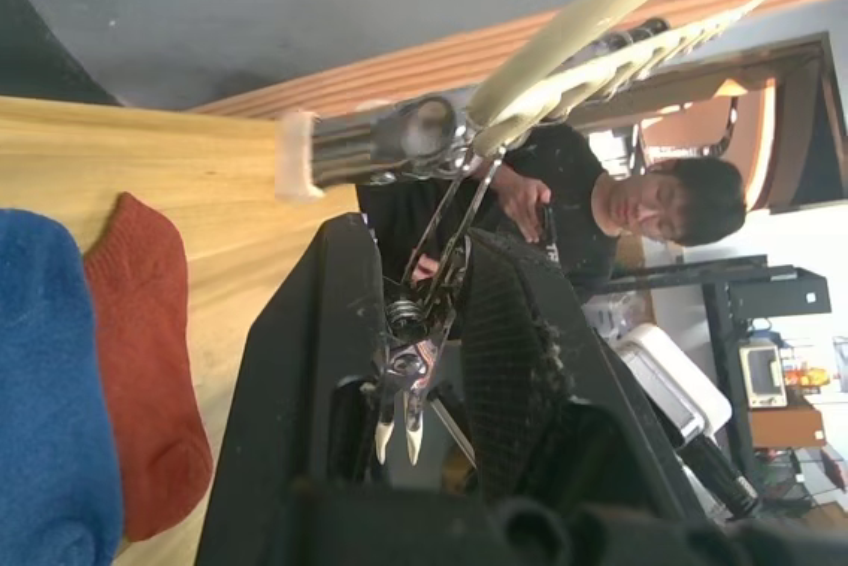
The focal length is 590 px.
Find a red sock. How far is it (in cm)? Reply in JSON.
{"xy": [136, 271], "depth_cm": 35.2}
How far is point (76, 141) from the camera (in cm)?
34.5
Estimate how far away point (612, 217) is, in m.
1.03
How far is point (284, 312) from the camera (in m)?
0.07
